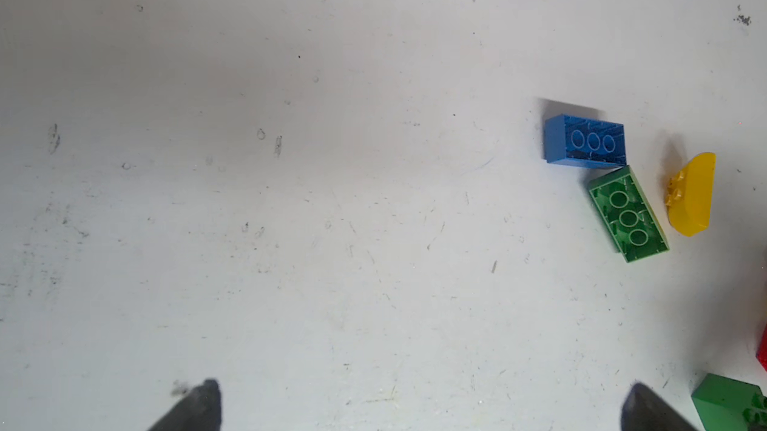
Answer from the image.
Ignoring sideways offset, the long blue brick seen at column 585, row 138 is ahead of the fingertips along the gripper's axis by 0.220 meters.
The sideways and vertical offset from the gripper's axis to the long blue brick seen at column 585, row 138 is 0.125 meters to the right and 0.028 meters down.
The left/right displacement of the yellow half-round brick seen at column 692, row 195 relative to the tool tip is 0.227 meters to the right.
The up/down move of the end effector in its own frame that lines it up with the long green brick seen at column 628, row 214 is 0.082 meters down.
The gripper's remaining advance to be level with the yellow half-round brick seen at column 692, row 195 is 0.232 meters.
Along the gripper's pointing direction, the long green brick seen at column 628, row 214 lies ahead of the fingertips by 0.206 meters.
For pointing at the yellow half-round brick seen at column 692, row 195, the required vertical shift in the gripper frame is down.
